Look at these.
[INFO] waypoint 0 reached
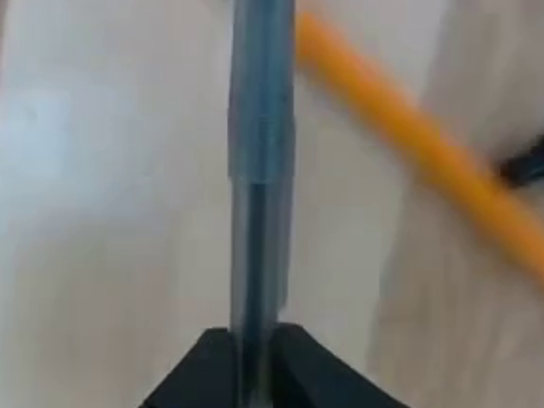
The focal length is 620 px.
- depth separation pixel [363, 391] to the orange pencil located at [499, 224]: 5.2 centimetres.
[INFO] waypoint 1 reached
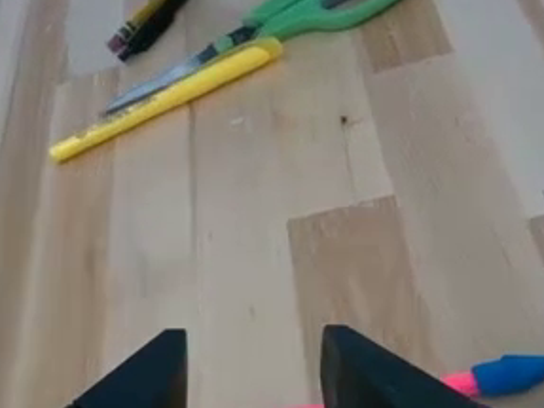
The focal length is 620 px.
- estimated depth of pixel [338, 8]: 34.5 centimetres.
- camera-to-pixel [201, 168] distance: 30.5 centimetres.
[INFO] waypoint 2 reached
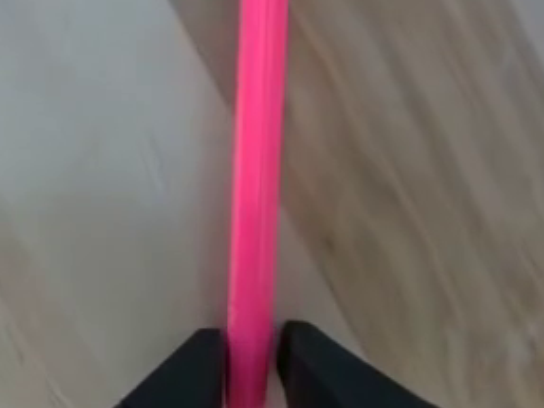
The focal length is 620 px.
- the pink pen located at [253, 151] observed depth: 8.7 centimetres.
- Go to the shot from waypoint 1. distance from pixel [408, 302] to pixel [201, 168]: 12.4 centimetres.
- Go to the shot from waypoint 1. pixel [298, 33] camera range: 34.3 centimetres.
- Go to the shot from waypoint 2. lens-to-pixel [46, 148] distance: 8.7 centimetres.
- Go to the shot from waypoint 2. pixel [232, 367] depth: 9.1 centimetres.
